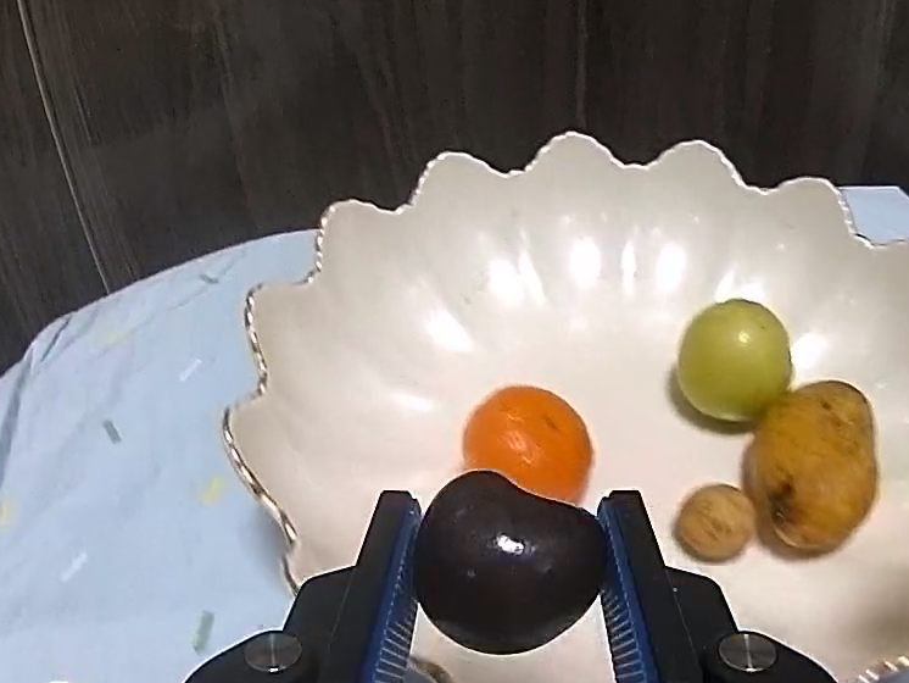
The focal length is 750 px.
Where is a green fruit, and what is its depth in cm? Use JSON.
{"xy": [736, 359], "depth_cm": 27.3}
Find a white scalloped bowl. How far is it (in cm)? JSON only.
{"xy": [567, 271], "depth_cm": 35.0}
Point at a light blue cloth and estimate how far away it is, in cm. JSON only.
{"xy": [106, 551], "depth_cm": 24.9}
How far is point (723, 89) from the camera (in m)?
0.549
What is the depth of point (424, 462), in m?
0.282
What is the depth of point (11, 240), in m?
0.359
